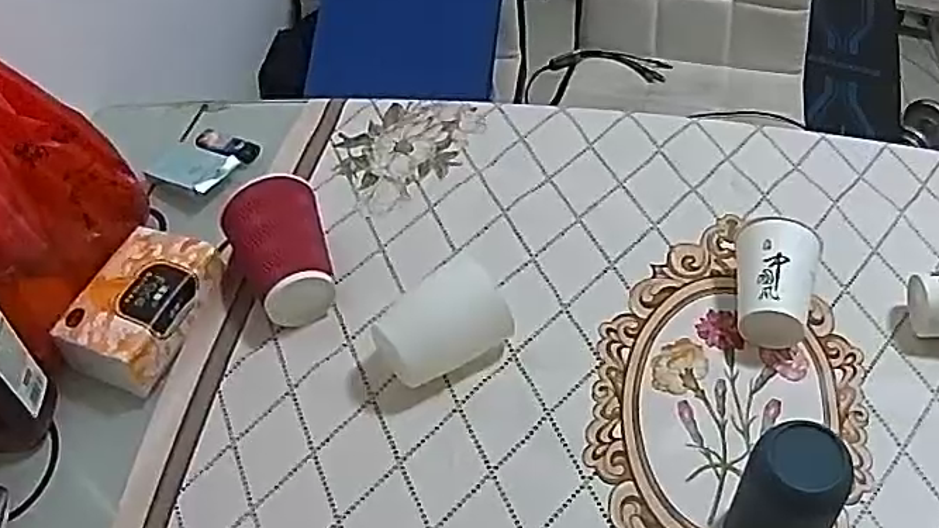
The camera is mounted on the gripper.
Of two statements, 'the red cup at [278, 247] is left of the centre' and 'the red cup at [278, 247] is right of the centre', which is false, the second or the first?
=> the second
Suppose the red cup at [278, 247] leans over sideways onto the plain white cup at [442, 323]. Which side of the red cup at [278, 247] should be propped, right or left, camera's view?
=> right
